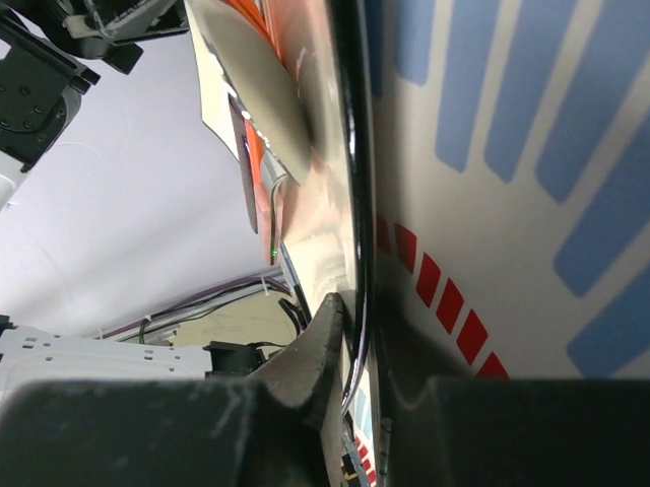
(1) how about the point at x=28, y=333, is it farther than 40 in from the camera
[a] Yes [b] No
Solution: b
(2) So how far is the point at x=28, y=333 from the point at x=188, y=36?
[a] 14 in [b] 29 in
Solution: a
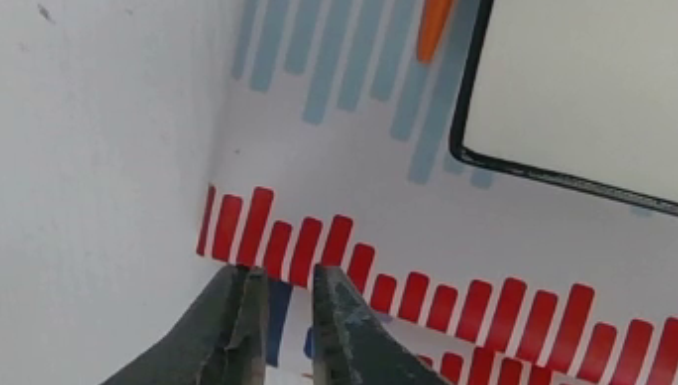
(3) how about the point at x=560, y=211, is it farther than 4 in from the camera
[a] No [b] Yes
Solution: b
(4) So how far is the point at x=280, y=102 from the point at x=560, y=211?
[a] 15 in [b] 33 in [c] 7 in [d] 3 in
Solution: d
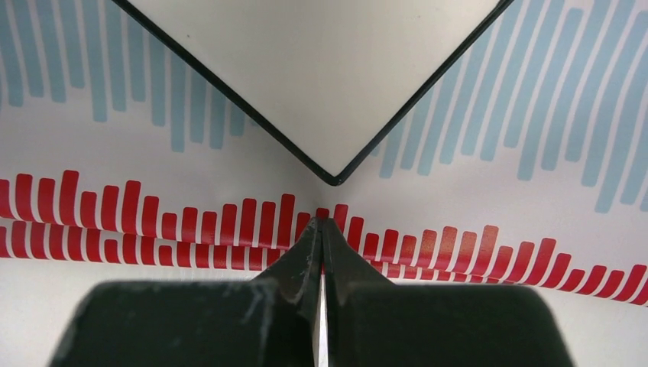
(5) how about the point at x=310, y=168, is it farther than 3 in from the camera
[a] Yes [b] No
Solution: a
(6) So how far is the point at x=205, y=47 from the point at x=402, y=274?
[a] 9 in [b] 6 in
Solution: b
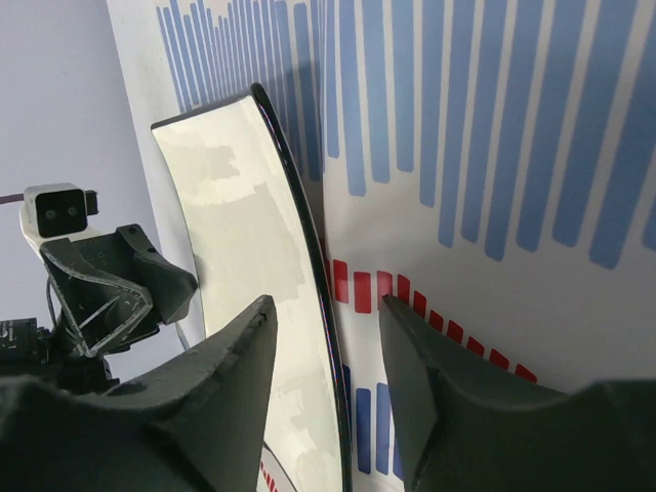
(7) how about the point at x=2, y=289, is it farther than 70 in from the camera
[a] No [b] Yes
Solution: a
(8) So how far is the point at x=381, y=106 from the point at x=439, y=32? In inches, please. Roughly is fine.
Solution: 1 in
